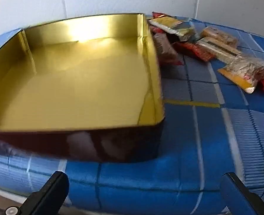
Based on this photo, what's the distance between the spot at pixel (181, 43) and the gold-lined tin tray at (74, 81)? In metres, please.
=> 0.189 m
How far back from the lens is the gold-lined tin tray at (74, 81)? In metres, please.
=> 0.251 m
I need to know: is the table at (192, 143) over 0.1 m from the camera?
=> yes
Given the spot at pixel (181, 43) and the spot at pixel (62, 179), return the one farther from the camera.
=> the spot at pixel (181, 43)
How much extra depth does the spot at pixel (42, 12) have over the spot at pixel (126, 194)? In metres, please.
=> 0.332 m
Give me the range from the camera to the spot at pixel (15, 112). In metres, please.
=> 0.214 m
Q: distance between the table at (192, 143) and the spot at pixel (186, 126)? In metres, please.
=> 0.022 m
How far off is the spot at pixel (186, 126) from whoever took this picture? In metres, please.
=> 0.188 m
